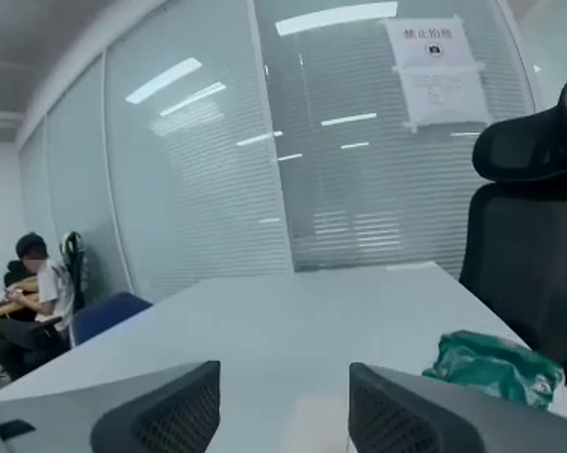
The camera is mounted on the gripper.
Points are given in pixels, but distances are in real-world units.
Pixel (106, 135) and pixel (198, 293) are 122 cm apart.
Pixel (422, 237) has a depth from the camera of 76 cm.
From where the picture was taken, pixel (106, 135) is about 121 cm away.
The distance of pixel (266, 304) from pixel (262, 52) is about 99 cm.
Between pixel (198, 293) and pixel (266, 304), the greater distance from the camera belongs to pixel (198, 293).
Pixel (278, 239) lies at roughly 93 cm from the camera.
